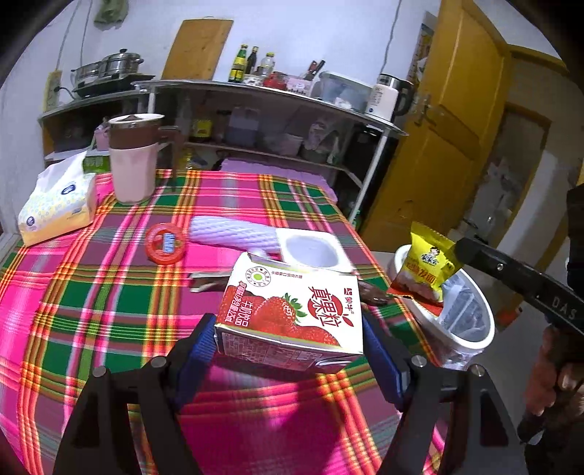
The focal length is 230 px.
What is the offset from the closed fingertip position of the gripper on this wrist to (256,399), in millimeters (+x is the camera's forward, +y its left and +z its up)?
(14, 25, -75)

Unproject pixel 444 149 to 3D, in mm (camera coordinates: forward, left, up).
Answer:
(935, -873, 596)

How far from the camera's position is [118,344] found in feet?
0.455

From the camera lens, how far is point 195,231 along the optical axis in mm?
248

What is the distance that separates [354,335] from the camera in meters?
0.100

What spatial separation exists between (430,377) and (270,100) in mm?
1347

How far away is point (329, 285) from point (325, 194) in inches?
15.30

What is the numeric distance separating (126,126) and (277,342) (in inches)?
12.82

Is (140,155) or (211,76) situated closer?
(140,155)

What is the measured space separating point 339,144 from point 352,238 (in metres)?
1.101

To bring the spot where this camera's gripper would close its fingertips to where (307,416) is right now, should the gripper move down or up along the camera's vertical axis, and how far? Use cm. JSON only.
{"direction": "down", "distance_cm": 9.0}

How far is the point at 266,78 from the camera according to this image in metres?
0.724

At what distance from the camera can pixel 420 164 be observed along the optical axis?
987 millimetres

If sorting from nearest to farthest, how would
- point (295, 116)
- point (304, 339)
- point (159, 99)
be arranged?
1. point (304, 339)
2. point (159, 99)
3. point (295, 116)

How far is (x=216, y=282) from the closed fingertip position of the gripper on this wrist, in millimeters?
103

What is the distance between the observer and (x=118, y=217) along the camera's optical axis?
10.04 inches

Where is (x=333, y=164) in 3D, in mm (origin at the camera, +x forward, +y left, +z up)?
(1187, -247, 514)

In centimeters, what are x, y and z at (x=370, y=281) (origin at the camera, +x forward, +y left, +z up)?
(28.7, -10.8, -3.5)

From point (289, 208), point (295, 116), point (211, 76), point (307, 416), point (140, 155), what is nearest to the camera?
point (307, 416)

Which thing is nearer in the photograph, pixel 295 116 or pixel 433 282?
pixel 433 282

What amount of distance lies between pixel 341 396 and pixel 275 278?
125 millimetres

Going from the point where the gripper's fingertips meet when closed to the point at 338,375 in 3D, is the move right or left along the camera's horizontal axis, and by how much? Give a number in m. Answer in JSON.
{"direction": "right", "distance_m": 0.044}

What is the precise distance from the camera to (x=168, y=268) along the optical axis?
0.723 ft

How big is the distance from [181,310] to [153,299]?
0.106 feet

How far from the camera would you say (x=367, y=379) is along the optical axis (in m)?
0.177

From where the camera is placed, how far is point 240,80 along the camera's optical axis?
888 millimetres
